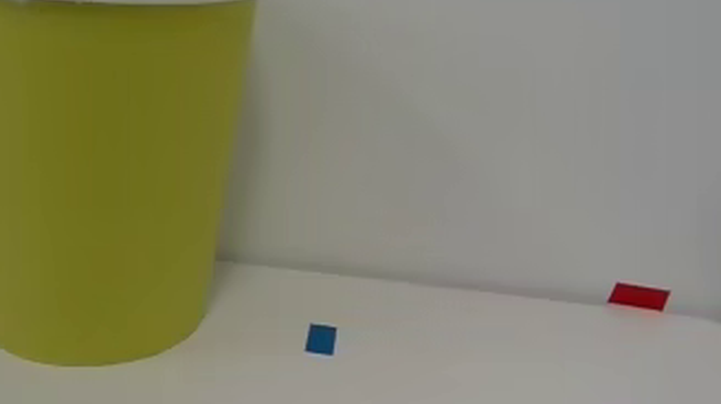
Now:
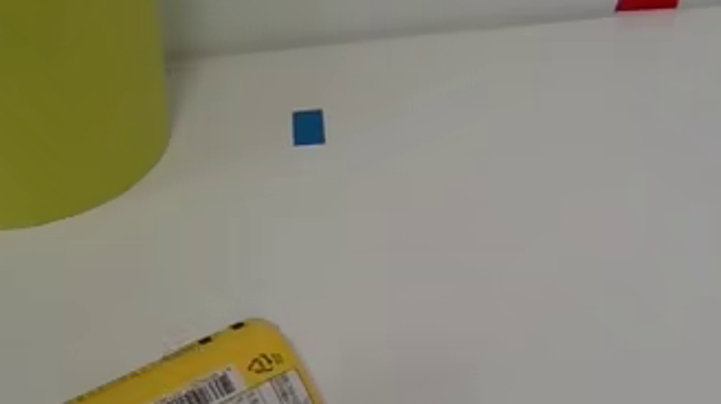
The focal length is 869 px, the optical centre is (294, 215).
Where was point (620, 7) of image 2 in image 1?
[613, 299]
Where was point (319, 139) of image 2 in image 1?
[329, 351]
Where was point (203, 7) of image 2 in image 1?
[255, 221]
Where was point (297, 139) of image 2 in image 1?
[309, 347]
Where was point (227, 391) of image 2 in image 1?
out of view
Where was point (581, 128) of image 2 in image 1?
[558, 392]
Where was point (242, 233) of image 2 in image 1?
out of view
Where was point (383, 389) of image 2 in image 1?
out of view
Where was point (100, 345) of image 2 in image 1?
out of view
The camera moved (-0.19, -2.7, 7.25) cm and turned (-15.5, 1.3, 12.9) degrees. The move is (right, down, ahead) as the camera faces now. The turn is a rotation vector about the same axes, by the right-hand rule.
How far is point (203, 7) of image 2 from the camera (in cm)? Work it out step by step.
Match in image 1: (255, 221)
Lens distortion: small
With the camera's turn undone = (255, 221) rotated by (15.5, -1.3, -12.9) degrees = (209, -6)
Shift in y = -6 - 7 = -13 px
Pixels from centre = -6 - 215 = -221 px
Depth = (focal length × move down - pixels from centre × move ahead) / shift = (869 × (-2.7) - (-221) × 7.25) / (-13) = (-2346.3 - (-1602.25)) / (-13) = -744.05 / (-13) = 57.2 cm
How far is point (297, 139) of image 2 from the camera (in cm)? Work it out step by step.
Match in image 1: (309, 347)
Lens distortion: small
With the camera's turn undone = (309, 347) rotated by (15.5, -1.3, -12.9) degrees = (292, 108)
Shift in y = 108 - 139 = -31 px
Pixels from centre = 108 - 215 = -107 px
Depth = (focal length × move down - pixels from centre × move ahead) / shift = (869 × (-2.7) - (-107) × 7.25) / (-31) = (-2346.3 - (-775.75)) / (-31) = -1570.55 / (-31) = 50.7 cm
